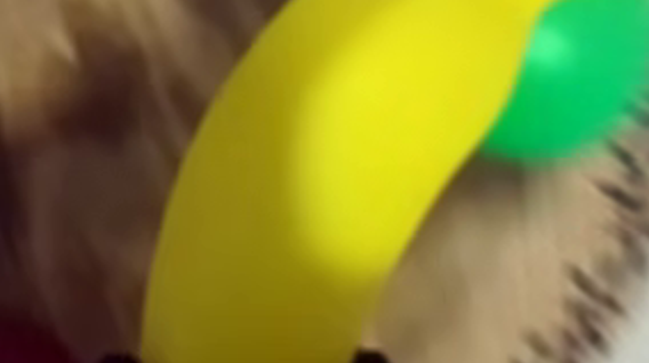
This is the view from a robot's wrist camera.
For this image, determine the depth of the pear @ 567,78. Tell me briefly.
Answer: 17.8cm from the camera.
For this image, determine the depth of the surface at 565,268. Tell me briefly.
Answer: 24.3cm from the camera.
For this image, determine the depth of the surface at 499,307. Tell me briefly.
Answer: 24.2cm from the camera.
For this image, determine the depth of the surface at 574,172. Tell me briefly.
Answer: 23.8cm from the camera.
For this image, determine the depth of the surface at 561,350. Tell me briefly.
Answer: 24.7cm from the camera.
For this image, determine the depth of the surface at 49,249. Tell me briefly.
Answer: 21.5cm from the camera.
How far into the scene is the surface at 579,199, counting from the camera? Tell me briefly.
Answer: 24.0cm.
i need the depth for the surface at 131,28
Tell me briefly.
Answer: 20.9cm from the camera.
